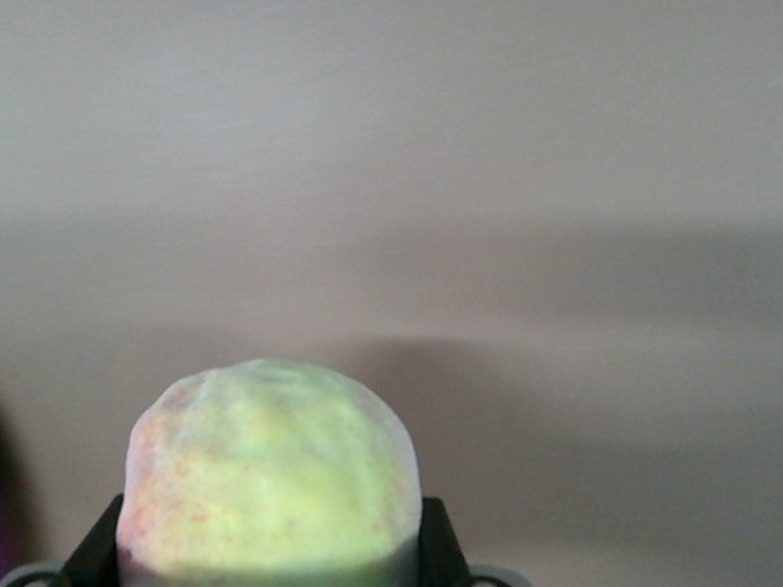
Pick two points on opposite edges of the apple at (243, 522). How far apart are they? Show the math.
True span ≈ 6.0 cm
Endpoints: (120, 522), (419, 522)
Span in pixels = 419 − 120 = 299 px
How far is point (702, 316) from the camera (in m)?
0.198
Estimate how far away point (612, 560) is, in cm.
21.7
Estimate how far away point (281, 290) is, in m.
0.230
